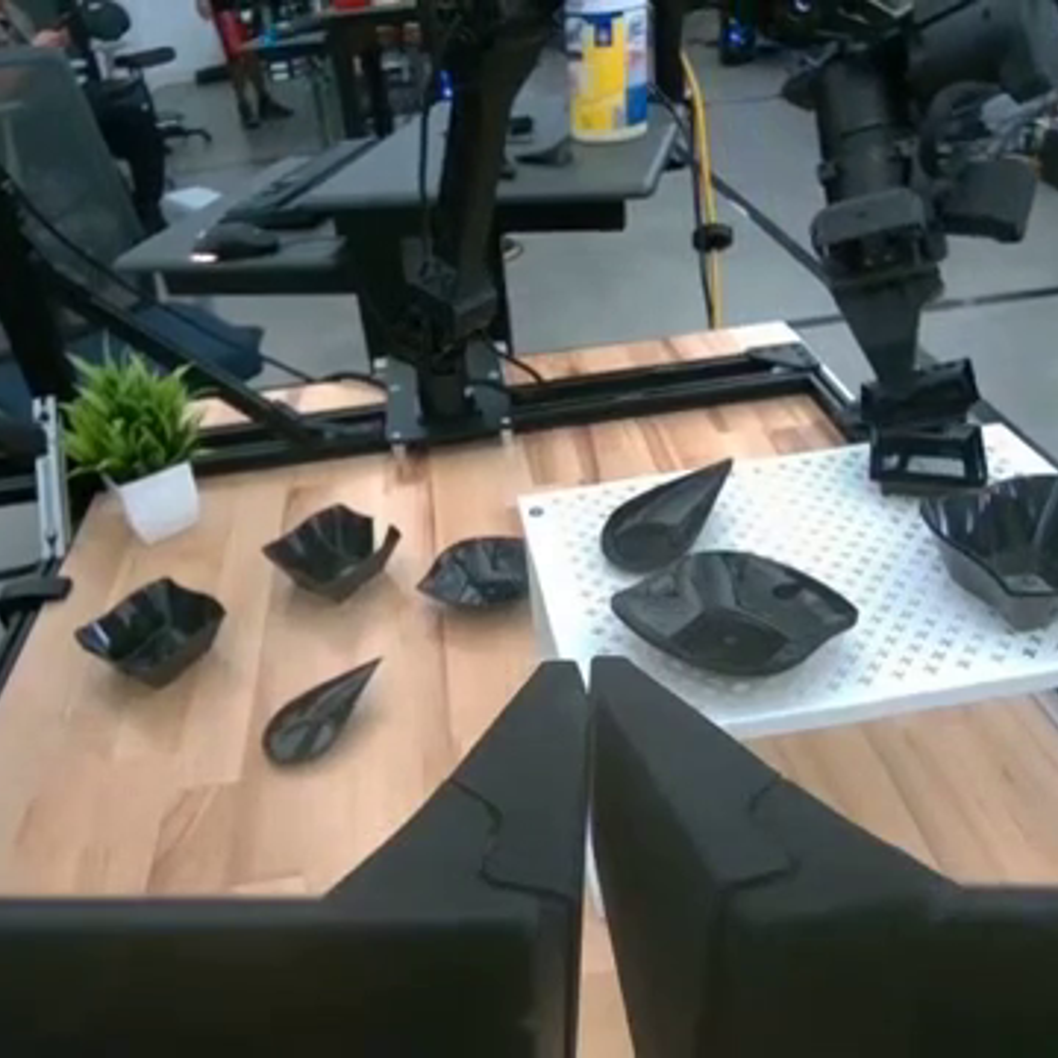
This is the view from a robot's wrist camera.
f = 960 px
<question>Is the small green plant narrow enough for a parallel gripper with a 6.1 centimeters stroke?
(a) No
(b) Yes</question>
<answer>a</answer>
<question>Measured from the camera's view, what's the offset of the white perforated board at (927, 656) from the small green plant at (130, 412) in left/right, up/down and forward/back?
(a) left: 50 centimeters; up: 16 centimeters; back: 34 centimeters
(b) right: 50 centimeters; down: 16 centimeters; back: 34 centimeters
(c) right: 50 centimeters; up: 16 centimeters; back: 34 centimeters
(d) left: 50 centimeters; down: 16 centimeters; back: 34 centimeters</question>
<answer>b</answer>
